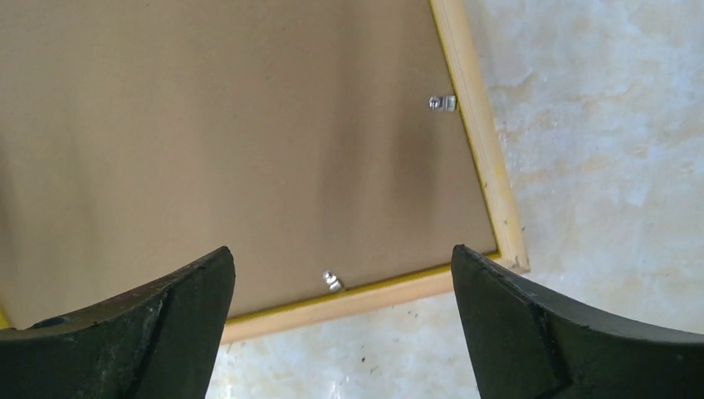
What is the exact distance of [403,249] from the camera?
254 millimetres

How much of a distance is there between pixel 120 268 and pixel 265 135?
6.69 inches

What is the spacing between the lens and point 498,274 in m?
0.107

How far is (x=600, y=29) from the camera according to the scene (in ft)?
0.671

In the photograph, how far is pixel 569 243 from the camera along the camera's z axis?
23.7 centimetres

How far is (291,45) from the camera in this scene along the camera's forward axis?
0.230 metres

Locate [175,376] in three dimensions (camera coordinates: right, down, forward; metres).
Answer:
(-0.048, 0.047, 0.096)

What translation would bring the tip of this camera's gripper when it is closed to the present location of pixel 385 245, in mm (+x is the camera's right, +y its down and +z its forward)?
(28, 10, 106)

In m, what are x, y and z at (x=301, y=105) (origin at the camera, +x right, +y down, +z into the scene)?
(-0.034, -0.064, 0.239)

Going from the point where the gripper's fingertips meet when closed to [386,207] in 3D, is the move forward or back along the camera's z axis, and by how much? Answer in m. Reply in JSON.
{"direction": "forward", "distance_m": 0.100}

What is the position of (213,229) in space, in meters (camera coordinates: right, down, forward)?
(-0.105, 0.020, 0.271)

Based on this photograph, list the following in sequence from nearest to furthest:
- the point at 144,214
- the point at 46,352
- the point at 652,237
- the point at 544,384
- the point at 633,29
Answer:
the point at 46,352 < the point at 544,384 < the point at 633,29 < the point at 652,237 < the point at 144,214

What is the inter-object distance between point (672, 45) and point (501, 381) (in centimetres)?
22.2

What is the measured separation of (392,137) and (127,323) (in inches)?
7.48

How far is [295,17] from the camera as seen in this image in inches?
8.89

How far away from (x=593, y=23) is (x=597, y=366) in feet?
0.710

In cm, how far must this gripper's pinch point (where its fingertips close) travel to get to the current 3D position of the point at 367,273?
11.9

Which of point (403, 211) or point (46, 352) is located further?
point (403, 211)

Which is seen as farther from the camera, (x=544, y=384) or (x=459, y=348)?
(x=459, y=348)

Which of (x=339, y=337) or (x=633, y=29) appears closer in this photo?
(x=633, y=29)

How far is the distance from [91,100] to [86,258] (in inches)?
5.09

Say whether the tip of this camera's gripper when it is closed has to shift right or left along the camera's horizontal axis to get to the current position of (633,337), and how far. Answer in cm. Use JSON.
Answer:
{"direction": "right", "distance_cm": 4.9}

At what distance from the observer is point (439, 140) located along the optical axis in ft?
0.763

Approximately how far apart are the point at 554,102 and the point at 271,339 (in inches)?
10.46

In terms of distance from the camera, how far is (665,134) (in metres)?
0.213

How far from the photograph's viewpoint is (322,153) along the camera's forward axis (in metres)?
0.245

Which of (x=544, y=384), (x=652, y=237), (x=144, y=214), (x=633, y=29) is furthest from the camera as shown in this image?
(x=144, y=214)
